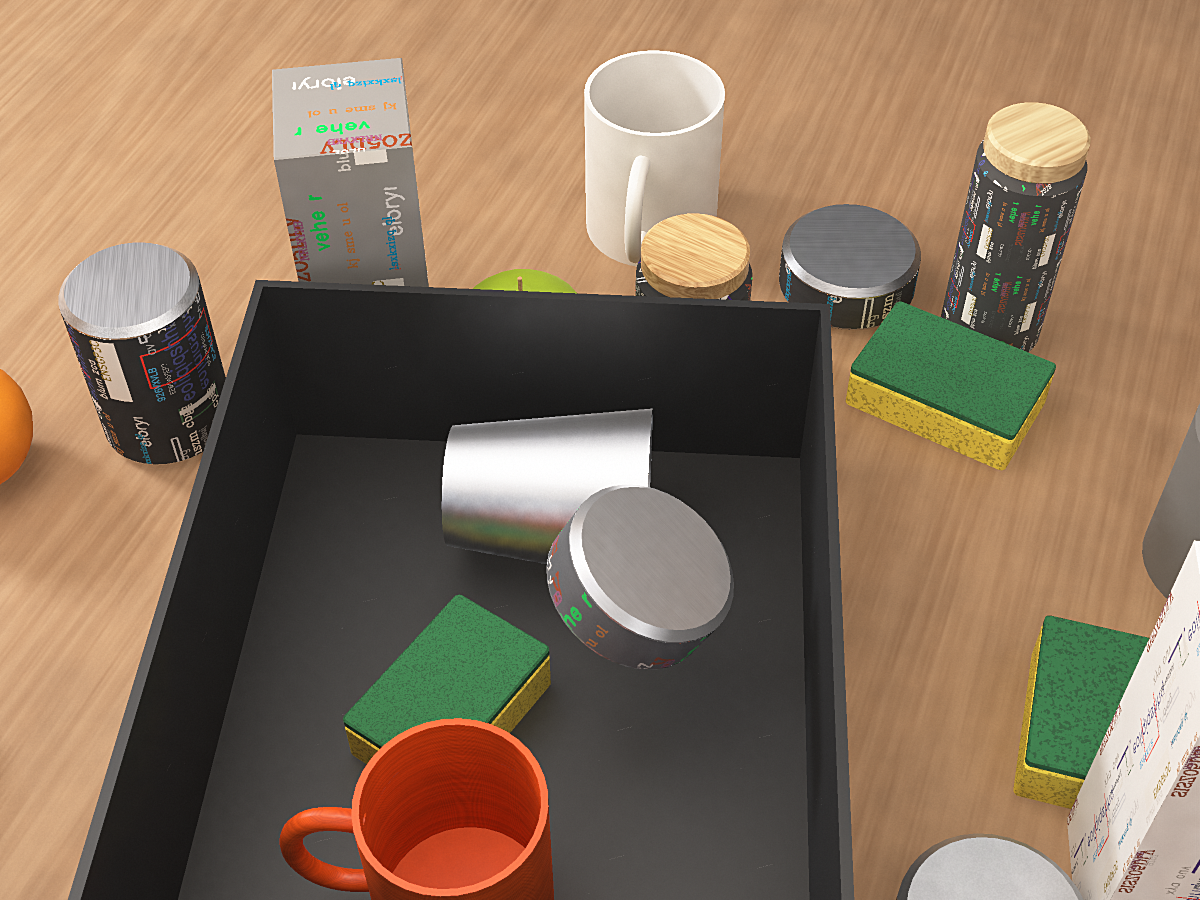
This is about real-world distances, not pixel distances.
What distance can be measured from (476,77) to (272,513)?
1.377 ft

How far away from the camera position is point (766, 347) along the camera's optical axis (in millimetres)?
837

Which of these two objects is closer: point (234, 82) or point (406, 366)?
point (406, 366)

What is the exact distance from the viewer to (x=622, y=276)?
3.302 ft

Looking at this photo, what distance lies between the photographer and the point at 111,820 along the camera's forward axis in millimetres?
636

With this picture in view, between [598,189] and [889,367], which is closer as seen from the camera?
[889,367]

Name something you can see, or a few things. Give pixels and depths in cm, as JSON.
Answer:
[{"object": "sponge", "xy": [1070, 705], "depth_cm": 75.8}, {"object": "cup", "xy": [536, 477], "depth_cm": 79.2}]

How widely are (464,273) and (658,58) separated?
18.1cm

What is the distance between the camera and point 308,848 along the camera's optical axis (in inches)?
29.38

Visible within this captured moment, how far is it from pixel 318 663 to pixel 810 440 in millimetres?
282

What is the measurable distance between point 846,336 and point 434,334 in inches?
10.63

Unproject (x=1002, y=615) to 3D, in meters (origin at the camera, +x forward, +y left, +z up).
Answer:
(0.835, -0.212, -0.087)

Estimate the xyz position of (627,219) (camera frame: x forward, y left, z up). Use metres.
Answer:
(0.939, -0.016, 0.137)

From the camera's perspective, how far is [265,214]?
3.436 ft

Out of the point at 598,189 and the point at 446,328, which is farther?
the point at 598,189

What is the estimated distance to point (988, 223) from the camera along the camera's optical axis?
0.879 m

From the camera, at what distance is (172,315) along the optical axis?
83.1 cm

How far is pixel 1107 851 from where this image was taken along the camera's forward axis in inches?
26.70
